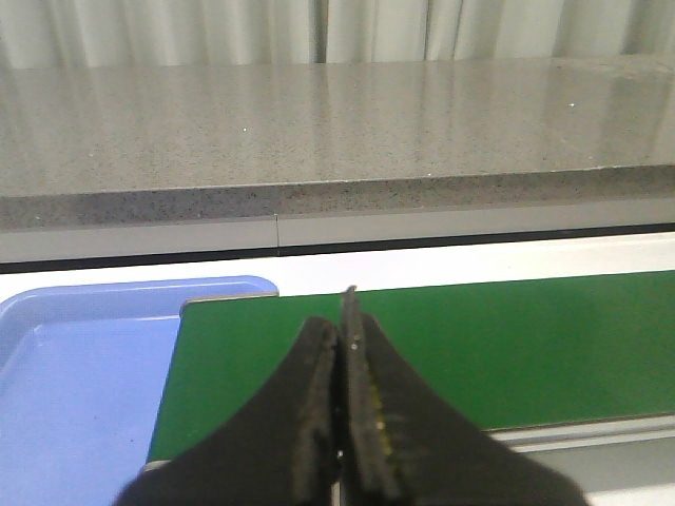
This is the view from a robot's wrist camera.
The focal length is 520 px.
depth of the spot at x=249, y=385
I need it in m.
Looking through the camera, the spot at x=249, y=385 is about 0.346m away.

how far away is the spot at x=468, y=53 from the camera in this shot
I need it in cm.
The distance from the camera to the spot at x=468, y=53 is 105.7cm.

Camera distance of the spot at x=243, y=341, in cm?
From where the picture was taken, the spot at x=243, y=341 is about 38.1cm away.

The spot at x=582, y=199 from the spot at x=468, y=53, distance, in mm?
The spot at x=582, y=199 and the spot at x=468, y=53 sit about 563mm from each other.

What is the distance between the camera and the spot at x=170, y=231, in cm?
In camera coordinates, the spot at x=170, y=231 has a depth of 57.3cm.

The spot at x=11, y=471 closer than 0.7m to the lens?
Yes

